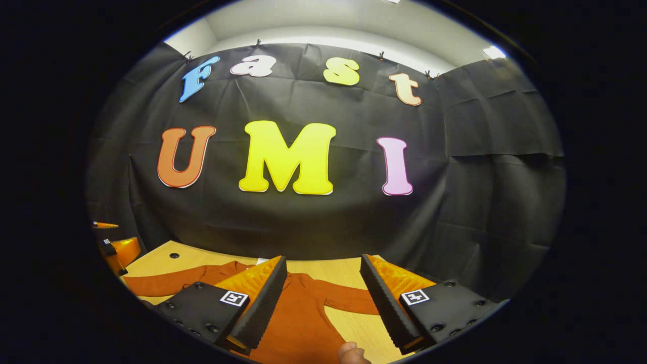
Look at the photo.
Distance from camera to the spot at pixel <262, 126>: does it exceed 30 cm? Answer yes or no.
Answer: Yes
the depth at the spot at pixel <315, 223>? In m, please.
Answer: Around 0.653 m
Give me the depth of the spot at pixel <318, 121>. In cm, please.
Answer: Around 68.1 cm
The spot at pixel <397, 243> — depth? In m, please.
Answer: Around 0.771 m
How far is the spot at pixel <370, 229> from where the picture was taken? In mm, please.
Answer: Around 728 mm
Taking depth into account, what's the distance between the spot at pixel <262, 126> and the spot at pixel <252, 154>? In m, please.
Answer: Around 0.147 m
